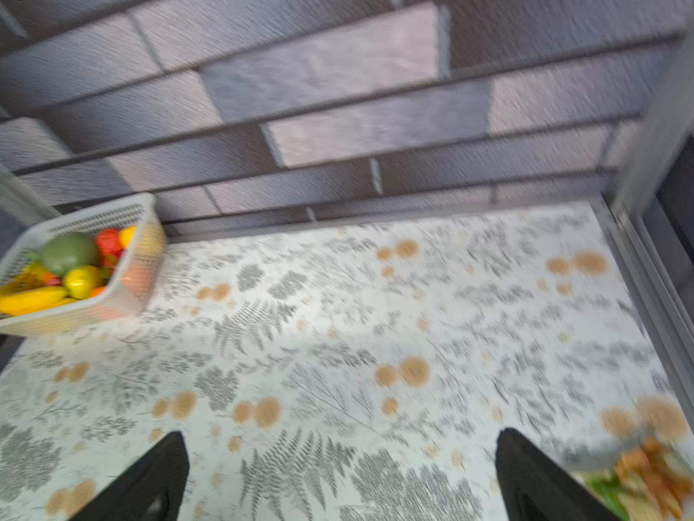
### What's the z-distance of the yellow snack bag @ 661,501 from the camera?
0.272 m

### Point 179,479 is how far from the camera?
0.090 m

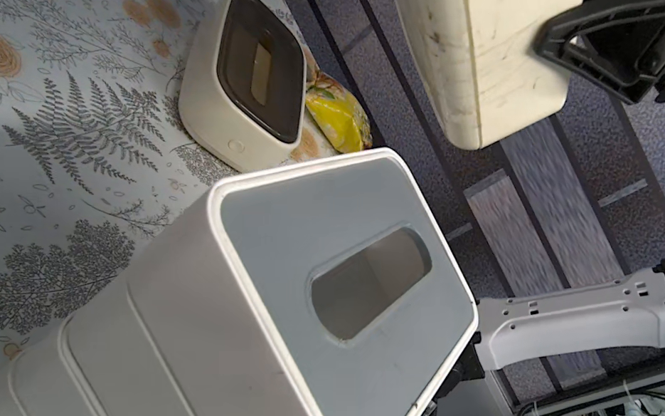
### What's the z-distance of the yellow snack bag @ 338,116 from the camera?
0.707 m

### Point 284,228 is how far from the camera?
0.202 m

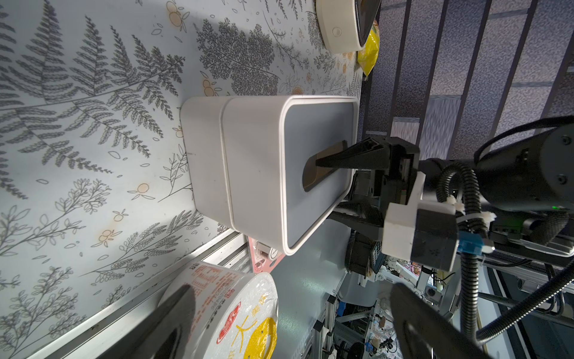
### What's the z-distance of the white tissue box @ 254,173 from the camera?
0.154 m

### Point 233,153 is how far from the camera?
0.162 m

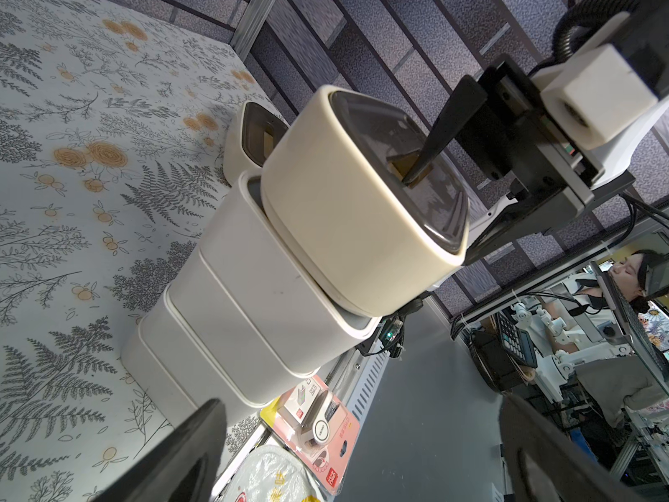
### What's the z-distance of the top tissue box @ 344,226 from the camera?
0.136 m

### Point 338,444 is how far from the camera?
0.379 m

